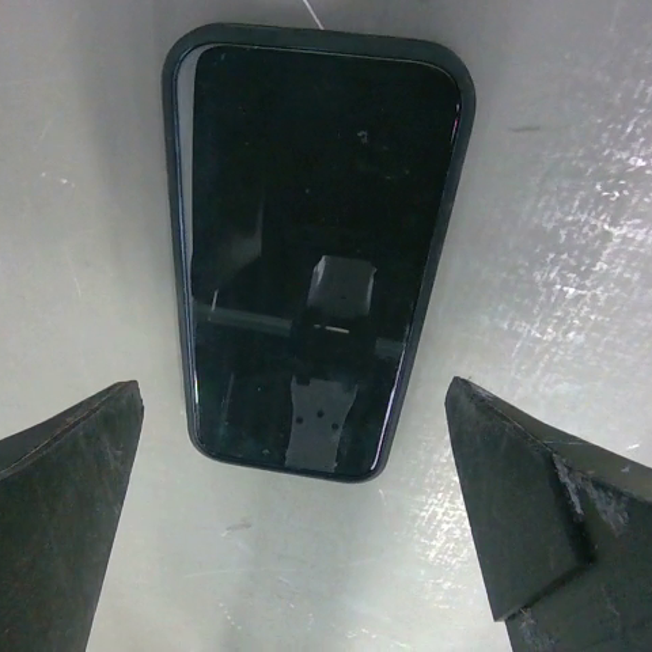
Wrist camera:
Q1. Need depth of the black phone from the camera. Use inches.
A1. 5.5

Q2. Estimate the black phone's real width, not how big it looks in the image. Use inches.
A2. 3.0

